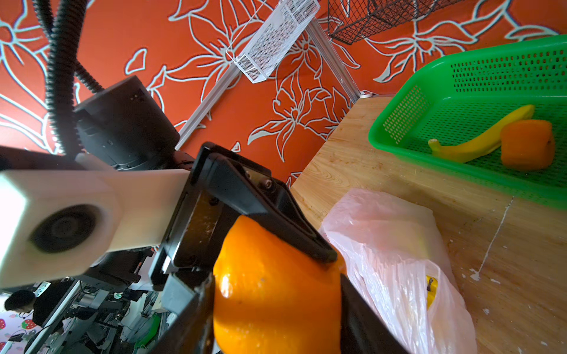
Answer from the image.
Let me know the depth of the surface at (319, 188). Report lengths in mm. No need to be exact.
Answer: 677 millimetres
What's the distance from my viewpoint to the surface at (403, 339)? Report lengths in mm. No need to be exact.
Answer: 170 millimetres
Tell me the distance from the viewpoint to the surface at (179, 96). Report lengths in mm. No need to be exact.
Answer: 628 millimetres
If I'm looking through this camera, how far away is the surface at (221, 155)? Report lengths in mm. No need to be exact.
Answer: 137 millimetres
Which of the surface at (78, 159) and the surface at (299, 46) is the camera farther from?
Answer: The surface at (299, 46)
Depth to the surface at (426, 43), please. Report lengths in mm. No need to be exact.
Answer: 500 millimetres
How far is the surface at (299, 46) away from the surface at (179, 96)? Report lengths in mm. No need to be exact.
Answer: 452 millimetres
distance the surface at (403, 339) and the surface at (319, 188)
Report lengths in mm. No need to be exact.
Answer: 514 millimetres
